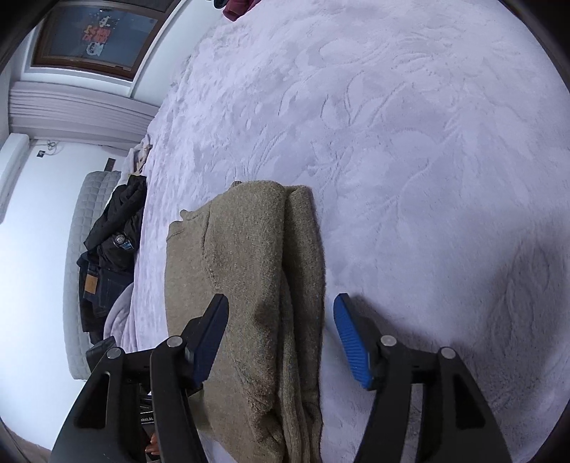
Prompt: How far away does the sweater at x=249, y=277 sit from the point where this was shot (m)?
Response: about 0.145 meters

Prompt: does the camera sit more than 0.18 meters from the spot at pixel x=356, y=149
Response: no

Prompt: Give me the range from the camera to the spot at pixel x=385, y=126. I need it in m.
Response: about 0.105 meters

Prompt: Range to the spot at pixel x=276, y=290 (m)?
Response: about 0.134 meters

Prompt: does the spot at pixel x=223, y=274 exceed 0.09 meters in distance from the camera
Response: yes

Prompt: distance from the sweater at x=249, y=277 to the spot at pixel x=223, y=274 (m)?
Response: about 0.030 meters

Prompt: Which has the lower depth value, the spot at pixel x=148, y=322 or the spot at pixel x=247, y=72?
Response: the spot at pixel x=247, y=72

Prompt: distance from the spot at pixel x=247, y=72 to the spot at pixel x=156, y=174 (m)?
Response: about 0.490 meters

